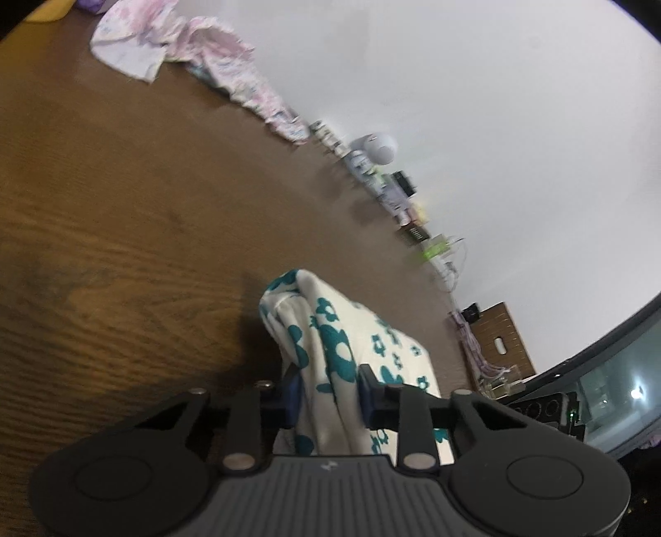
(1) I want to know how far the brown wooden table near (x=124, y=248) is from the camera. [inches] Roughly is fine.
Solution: Approx. 5in.
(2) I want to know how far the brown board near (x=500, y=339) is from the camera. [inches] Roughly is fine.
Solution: Approx. 50in.
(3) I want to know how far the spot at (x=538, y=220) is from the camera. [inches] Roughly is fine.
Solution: Approx. 47in.
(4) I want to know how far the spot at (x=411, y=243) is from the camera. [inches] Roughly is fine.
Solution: Approx. 33in.
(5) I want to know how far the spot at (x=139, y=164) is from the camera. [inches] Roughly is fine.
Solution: Approx. 6in.
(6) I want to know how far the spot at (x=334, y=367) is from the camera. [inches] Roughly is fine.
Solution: Approx. 5in.
